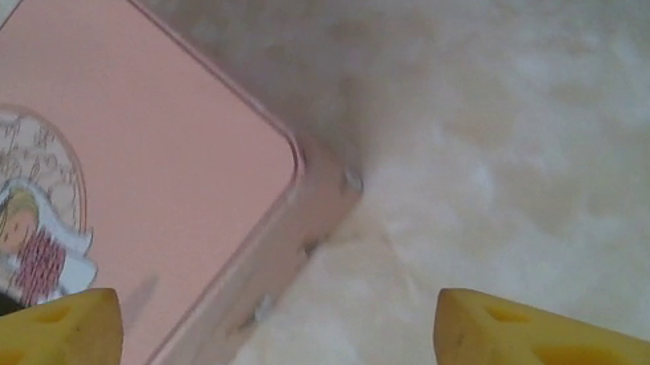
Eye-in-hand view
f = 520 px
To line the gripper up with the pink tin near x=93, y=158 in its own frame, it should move 7.5 cm left and 3.7 cm down.
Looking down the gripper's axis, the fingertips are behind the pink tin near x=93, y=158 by 11.9 cm.
